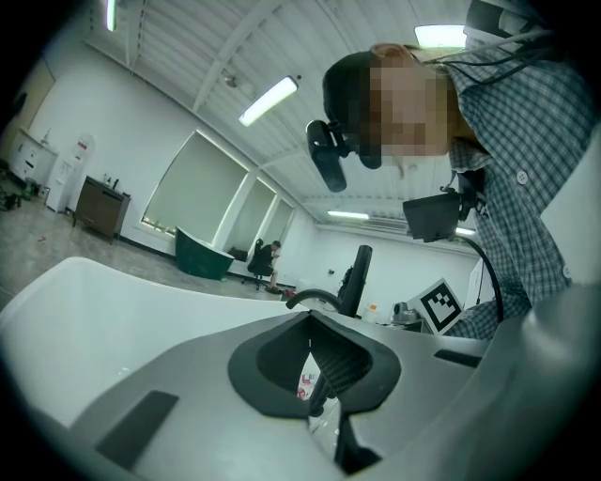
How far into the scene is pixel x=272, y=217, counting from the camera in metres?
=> 4.59
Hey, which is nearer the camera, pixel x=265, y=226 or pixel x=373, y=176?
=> pixel x=373, y=176
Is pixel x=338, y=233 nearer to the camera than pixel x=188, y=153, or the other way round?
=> pixel x=188, y=153
